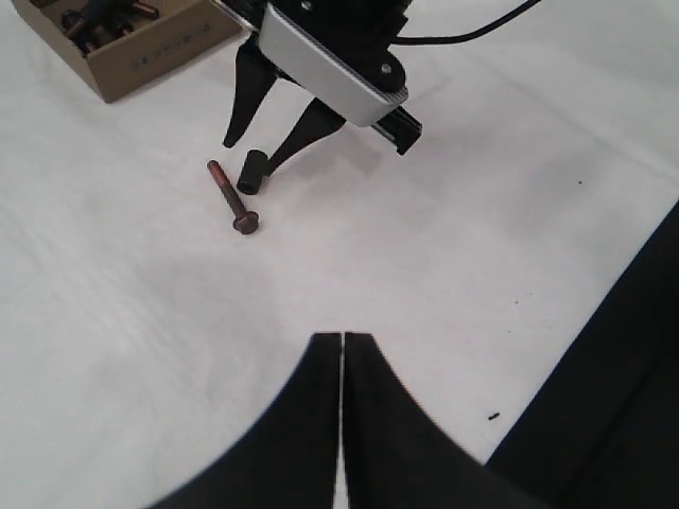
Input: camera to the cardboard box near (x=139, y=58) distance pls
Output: 43.9 cm
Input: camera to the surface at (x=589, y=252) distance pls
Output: 41.3 cm
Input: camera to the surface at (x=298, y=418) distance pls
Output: 8.0 cm
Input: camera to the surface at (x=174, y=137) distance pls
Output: 44.1 cm
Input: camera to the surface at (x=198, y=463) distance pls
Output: 32.3 cm
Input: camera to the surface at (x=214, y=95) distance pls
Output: 46.5 cm
